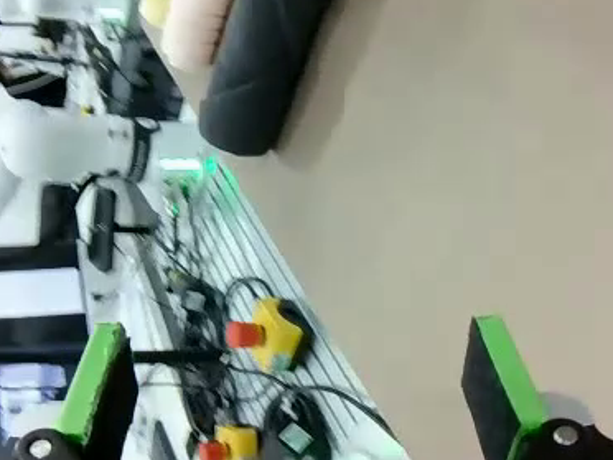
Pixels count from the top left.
Looking at this photo, what's the depth of pixel column 610, row 284? Measure in centimeters. Leave out the unit.
=> 27.8
Is it the case that pixel column 122, row 175 is closer to the camera than pixel column 154, row 84? True or false?
=> true
Determine whether pixel column 81, row 295 is positioned at a distance of less than 300 cm from the camera. True or false?
=> true
Distance of pixel column 53, row 160 from the lens? Measure in centimeters. Leave out the unit.
=> 101.0
Give me the direct distance from pixel column 228, row 55 to pixel column 610, row 284. Measure in centimeters. Leave out the unit.
=> 39.3
Depth estimate for pixel column 343, row 12, please. Measure in centimeters. Leave out the unit.
=> 49.6
What's the depth to pixel column 228, row 55? Measure in centimeters. Leave out the unit.
=> 53.3
